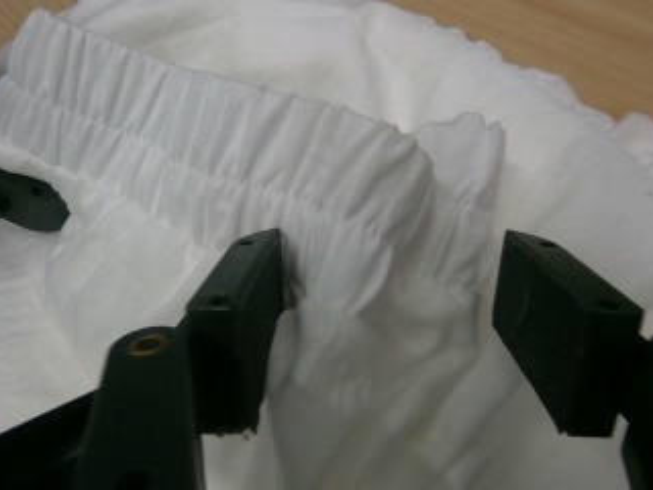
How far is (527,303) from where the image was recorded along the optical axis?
0.281 ft

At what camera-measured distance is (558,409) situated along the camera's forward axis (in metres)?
0.076

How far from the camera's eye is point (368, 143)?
9.3 centimetres

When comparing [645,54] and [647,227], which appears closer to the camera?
[647,227]

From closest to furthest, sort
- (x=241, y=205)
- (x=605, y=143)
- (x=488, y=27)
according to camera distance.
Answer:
(x=241, y=205) → (x=605, y=143) → (x=488, y=27)

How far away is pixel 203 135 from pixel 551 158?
0.116 m

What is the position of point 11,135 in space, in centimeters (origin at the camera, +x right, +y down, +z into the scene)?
(-10.4, -3.6, 15.1)

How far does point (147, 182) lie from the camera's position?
13.3cm

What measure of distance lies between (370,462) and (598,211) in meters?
0.105

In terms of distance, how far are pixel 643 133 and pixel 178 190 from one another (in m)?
0.177

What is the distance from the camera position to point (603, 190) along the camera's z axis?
0.140m

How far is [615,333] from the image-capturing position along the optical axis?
6.7 centimetres

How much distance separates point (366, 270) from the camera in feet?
0.302

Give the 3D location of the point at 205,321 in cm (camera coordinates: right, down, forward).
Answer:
(-1.9, 1.2, 6.9)

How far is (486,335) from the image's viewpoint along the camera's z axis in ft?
0.356

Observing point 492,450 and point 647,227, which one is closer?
point 492,450

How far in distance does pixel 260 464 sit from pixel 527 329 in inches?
2.36

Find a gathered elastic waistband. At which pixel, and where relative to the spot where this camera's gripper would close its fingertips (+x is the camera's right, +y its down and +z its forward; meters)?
[221,141], offset (-0.042, -0.034, 0.007)
